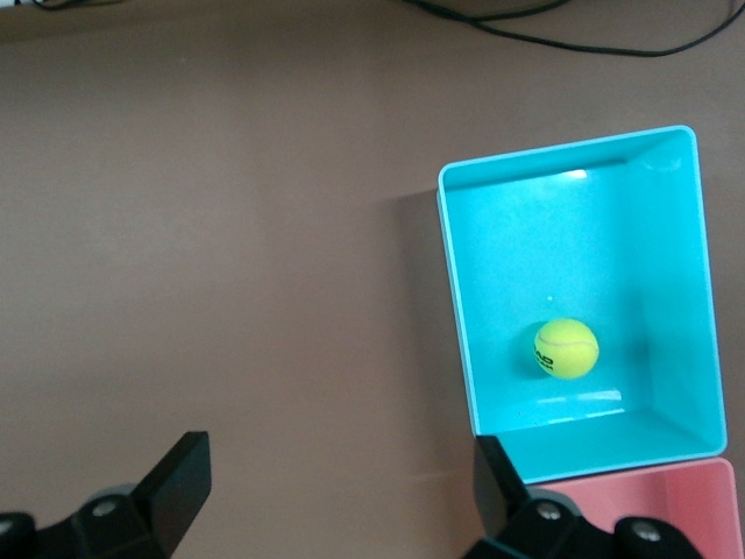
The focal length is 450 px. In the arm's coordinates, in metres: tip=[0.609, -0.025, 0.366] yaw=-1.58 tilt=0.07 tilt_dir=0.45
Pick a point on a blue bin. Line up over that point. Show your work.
Blue bin: pixel (459, 304)
Going straight down, the gripper lands at: (373, 316)
Gap right in the image: about 0.084 m
Gap up in the image: about 0.023 m
Image right, in the arm's axes = (cos(yaw), sin(yaw)) = (cos(-1.58), sin(-1.58)) = (-0.009, -1.000)
Image up, in the arm's axes = (-sin(yaw), cos(yaw)) = (1.000, -0.009)
Move = gap right * image right + gap up * image up = 0.084 * (-0.009, -1.000) + 0.023 * (1.000, -0.009) = (0.022, -0.084) m
Target = tip + move = (0.609, -0.025) + (0.022, -0.084) = (0.631, -0.109) m
Distance to move = sqrt(0.022^2 + (-0.084)^2) = 0.087 m
Lined up before moving (within 0.02 m)? 0.087 >= 0.02, so no
